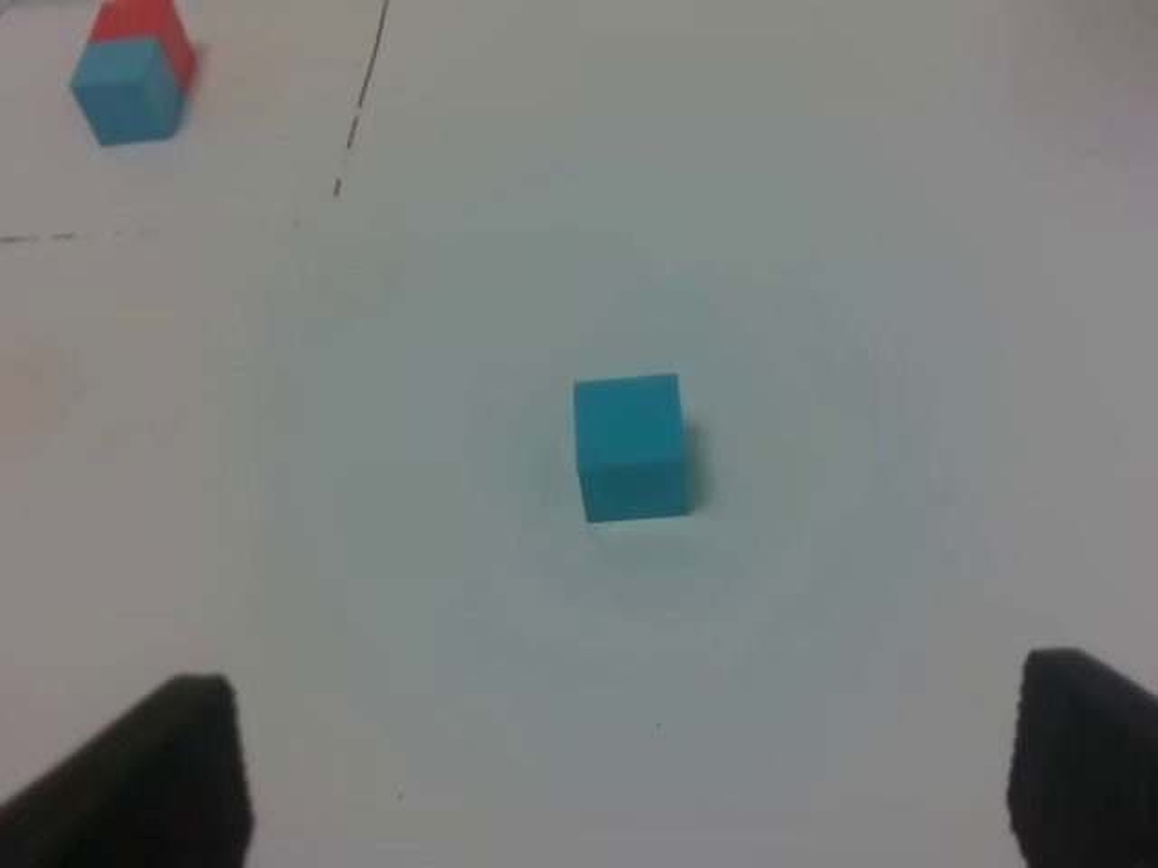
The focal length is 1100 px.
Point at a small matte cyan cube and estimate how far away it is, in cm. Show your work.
Position in the image: (628, 420)
Edges: (625, 378), (638, 518)
Size in the image = √((638 − 625)² + (518 − 378)²) = 141 px
Real size ≈ 5.5 cm
Distance = focal length × real size / size in the image = 1100 × 5.5 / 141 = 42.9 cm
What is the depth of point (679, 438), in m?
0.409
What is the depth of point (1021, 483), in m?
0.432
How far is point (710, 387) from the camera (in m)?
0.476
